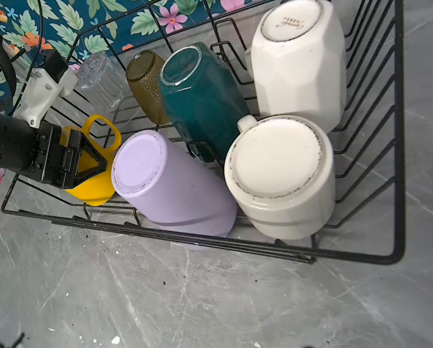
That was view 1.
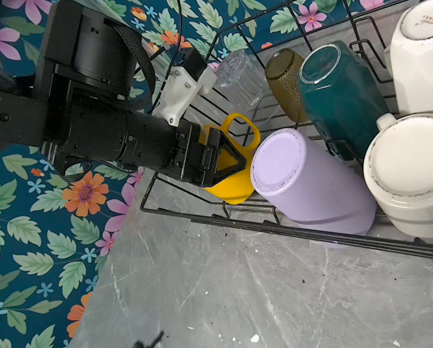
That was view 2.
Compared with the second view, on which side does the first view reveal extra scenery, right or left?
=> right
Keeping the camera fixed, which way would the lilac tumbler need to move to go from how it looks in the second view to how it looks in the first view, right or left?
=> left
